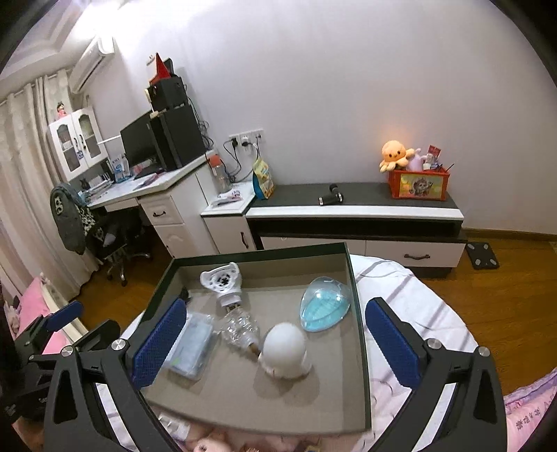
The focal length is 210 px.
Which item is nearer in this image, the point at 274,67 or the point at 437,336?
the point at 437,336

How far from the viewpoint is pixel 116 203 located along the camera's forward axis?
1.210 metres

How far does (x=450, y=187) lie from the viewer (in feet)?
3.220

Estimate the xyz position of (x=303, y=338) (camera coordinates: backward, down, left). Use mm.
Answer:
(-179, 91, -26)

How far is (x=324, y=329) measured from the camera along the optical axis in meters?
0.240

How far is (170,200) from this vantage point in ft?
3.374

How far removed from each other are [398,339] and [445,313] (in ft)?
0.728

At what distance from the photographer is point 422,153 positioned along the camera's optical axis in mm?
859

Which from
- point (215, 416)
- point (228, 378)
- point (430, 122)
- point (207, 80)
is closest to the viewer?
point (215, 416)

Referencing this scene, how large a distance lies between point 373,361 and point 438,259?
105.3 centimetres

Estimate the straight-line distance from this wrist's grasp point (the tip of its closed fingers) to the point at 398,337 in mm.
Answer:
77

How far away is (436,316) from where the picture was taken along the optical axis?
20.2 centimetres

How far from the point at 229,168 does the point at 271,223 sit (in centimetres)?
53.9

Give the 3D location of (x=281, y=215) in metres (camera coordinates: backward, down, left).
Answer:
(-1.078, -0.118, -0.035)

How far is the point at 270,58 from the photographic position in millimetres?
883

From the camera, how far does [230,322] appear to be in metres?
0.266

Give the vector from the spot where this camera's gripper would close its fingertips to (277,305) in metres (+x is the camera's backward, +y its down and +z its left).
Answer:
(-0.158, 0.056, -0.004)

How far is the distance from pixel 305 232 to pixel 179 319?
1049 millimetres

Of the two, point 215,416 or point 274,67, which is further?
point 274,67

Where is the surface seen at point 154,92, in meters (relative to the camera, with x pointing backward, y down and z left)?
(-0.889, -0.850, 0.700)

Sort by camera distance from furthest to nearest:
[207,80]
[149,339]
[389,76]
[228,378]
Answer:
1. [207,80]
2. [389,76]
3. [228,378]
4. [149,339]

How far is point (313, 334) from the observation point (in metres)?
0.239

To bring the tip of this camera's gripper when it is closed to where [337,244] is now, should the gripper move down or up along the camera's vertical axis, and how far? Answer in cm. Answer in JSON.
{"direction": "up", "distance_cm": 2.8}

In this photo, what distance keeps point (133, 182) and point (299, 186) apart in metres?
1.244

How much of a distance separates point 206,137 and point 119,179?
121.2cm

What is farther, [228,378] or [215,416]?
[228,378]

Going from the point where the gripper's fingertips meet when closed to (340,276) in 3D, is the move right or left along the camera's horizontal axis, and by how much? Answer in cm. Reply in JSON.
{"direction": "right", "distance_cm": 9.2}
